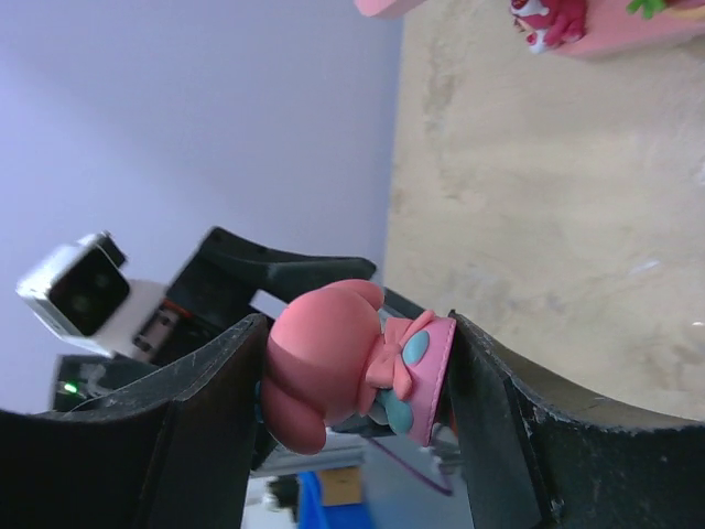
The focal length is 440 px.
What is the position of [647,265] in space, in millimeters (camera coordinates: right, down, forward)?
(205, -4, 307)

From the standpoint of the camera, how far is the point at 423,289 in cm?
62.7

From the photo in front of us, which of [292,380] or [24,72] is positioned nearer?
[292,380]

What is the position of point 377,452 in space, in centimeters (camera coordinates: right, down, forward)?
(2.8, 32.4, 77.2)

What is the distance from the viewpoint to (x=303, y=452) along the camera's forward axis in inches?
4.58

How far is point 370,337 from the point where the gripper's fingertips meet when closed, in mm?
27

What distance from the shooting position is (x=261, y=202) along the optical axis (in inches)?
27.95

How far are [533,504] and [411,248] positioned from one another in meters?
0.597

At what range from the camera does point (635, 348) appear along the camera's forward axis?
0.316 metres

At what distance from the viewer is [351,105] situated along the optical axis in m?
0.724

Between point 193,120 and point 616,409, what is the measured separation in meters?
0.705

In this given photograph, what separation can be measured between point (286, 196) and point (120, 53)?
0.309m

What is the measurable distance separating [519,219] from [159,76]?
55.0 centimetres

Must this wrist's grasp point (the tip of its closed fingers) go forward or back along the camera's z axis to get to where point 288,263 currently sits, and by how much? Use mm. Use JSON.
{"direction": "forward", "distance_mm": 119}

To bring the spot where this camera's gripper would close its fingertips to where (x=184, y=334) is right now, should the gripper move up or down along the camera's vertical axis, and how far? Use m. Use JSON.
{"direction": "down", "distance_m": 0.021}

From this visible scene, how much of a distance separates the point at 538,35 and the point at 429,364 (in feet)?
1.075

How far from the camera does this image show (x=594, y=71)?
350mm

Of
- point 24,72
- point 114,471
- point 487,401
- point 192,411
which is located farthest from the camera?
point 24,72

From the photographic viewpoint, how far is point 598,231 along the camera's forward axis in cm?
34.6

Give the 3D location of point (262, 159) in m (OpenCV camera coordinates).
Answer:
(-0.159, -0.180, 0.698)

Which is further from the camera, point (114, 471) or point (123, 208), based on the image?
point (123, 208)

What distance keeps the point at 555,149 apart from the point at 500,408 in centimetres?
36.2

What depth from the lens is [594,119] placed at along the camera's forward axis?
1.148 feet

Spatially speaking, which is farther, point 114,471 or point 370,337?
point 370,337

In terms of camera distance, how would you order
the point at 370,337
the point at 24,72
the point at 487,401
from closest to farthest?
1. the point at 487,401
2. the point at 370,337
3. the point at 24,72

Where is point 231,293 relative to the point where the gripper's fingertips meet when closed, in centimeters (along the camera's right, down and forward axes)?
(-8.2, -0.3, 12.8)

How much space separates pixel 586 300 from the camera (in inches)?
14.06
